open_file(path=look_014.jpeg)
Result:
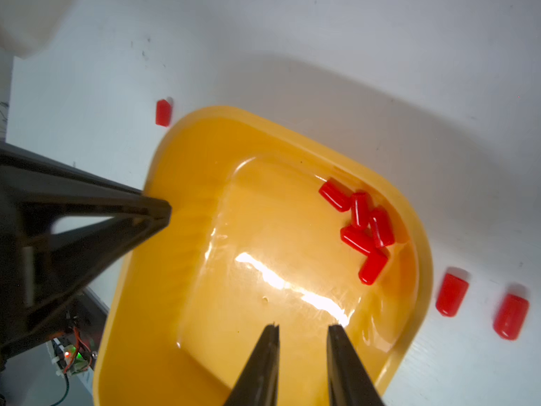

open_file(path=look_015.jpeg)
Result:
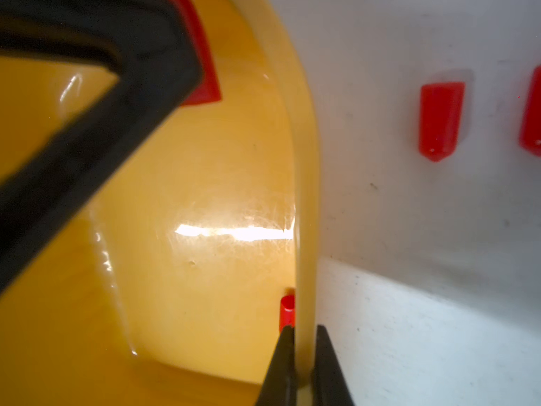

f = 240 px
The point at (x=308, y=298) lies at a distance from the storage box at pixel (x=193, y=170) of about 91 mm.
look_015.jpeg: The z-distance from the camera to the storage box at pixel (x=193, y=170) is 129 mm.
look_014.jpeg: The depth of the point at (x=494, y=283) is 129 mm.
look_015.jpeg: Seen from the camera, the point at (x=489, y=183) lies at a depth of 77 mm.
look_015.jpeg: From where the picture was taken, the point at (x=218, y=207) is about 131 mm away.
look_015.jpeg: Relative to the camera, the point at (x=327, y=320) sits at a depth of 131 mm.
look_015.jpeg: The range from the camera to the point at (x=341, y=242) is 113 mm.
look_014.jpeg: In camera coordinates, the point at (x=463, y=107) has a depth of 131 mm.
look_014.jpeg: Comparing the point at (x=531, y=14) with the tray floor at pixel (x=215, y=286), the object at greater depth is the tray floor at pixel (x=215, y=286).
